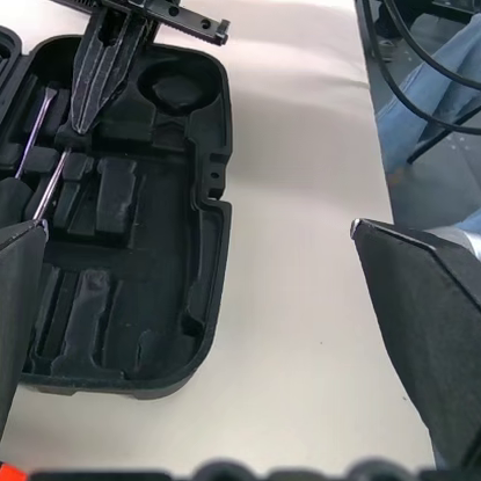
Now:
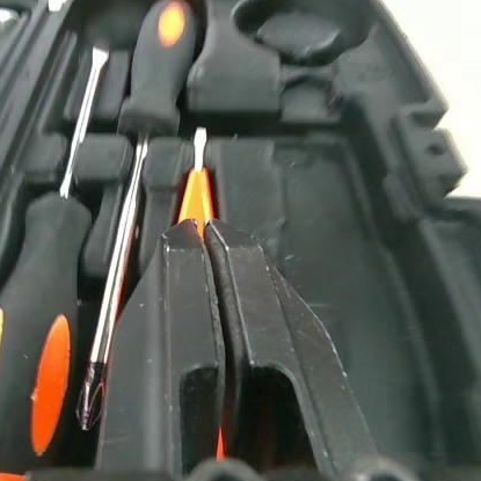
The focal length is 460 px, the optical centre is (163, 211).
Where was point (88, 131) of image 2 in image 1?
[36, 142]
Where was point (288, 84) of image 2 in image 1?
[159, 125]
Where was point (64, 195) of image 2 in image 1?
[17, 178]
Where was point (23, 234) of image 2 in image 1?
out of view
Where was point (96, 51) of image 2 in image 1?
[49, 89]
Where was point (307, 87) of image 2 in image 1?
[172, 127]
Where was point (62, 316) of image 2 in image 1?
hidden
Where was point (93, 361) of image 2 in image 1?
hidden
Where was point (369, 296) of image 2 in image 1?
[168, 246]
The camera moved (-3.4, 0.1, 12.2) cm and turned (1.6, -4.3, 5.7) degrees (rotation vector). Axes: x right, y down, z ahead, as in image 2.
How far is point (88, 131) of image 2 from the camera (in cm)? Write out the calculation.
Same point in image 1: (36, 142)
Lens distortion: small
Corrected for the turn = (36, 142) rotated by (-1.6, 4.3, -5.7) degrees = (67, 167)
Parallax in y = 167 − 131 = 36 px
Pixels from centre = 167 − 211 = -44 px
Depth = (focal length × move down − pixels from centre × move ahead) / parallax = (460 × 0.1 − (-44) × 12.2) / 36 = (46 − (-536.8)) / 36 = 582.8 / 36 = 16.2 cm
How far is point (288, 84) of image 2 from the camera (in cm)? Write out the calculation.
Same point in image 1: (159, 125)
Lens distortion: small
Corrected for the turn = (159, 125) rotated by (-1.6, 4.3, -5.7) degrees = (186, 137)
Parallax in x = 186 − 288 = -102 px
Pixels from centre = 186 − 163 = 23 px
Depth = (focal length × move right − pixels from centre × move ahead) / parallax = (460 × (-3.4) − 23 × 12.2) / (-102) = (-1564 − 280.6) / (-102) = -1844.6 / (-102) = 18.1 cm
